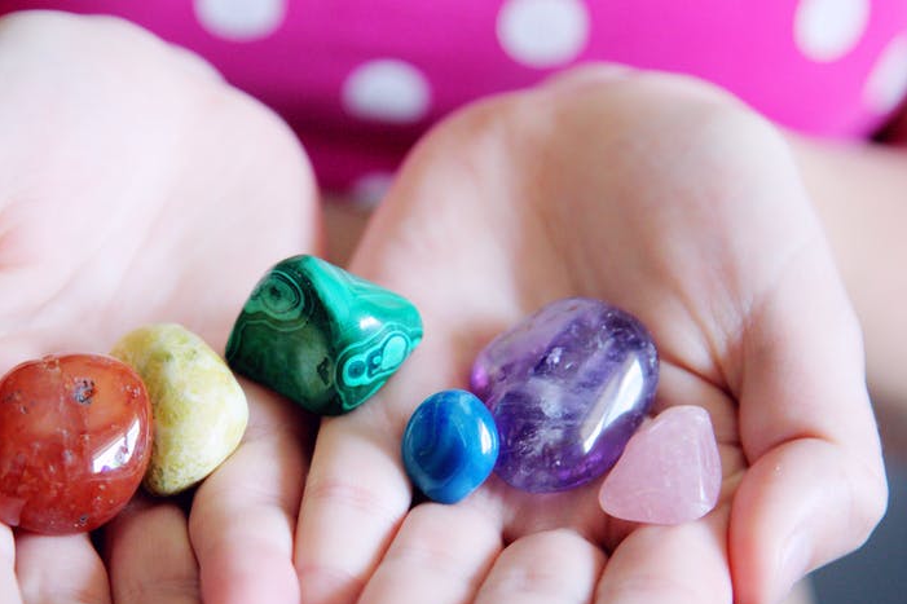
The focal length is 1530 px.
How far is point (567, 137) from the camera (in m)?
0.289
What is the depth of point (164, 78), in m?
0.299
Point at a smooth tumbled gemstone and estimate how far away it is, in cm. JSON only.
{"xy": [321, 334], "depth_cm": 24.8}
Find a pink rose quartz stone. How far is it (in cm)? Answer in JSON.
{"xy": [665, 471], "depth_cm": 22.9}
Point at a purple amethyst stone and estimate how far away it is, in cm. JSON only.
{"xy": [567, 392], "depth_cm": 25.5}
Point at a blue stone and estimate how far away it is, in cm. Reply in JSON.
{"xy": [450, 446], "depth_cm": 23.6}
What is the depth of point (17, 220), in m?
0.261
